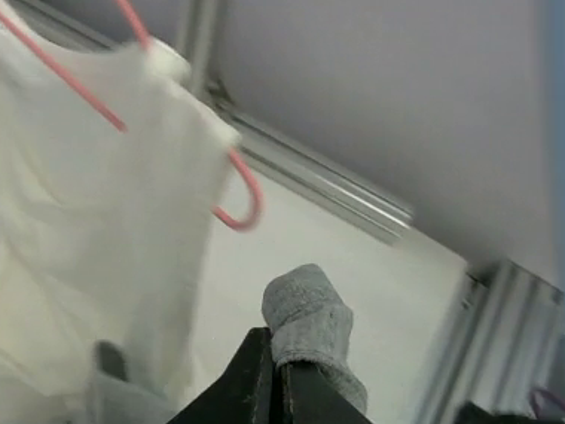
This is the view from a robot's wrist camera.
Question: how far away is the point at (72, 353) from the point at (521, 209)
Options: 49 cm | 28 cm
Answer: 49 cm

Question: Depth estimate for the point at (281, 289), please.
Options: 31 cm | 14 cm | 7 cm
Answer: 14 cm

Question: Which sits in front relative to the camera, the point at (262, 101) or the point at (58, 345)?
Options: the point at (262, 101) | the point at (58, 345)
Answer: the point at (58, 345)

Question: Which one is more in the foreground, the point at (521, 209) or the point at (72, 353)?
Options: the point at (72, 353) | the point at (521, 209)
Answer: the point at (72, 353)

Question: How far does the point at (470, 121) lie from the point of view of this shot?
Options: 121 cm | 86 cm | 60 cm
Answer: 60 cm

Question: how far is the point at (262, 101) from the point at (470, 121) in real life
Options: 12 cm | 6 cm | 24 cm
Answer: 24 cm

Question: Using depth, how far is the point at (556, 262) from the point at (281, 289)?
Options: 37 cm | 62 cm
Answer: 62 cm

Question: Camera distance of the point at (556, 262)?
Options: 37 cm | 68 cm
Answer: 68 cm

